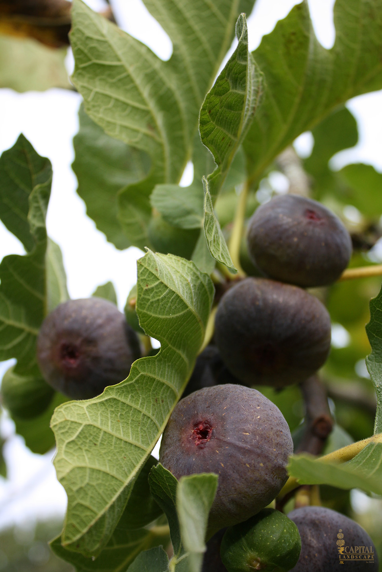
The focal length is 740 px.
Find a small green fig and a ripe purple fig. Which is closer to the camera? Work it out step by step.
Small green fig: pixel (171, 237), depth ≈ 34.6 cm
Ripe purple fig: pixel (229, 448), depth ≈ 24.4 cm
Compare the depths: 24.4 < 34.6
Closer to the camera: ripe purple fig
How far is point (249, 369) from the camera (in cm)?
30.9
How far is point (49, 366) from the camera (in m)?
0.319
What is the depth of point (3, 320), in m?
0.340
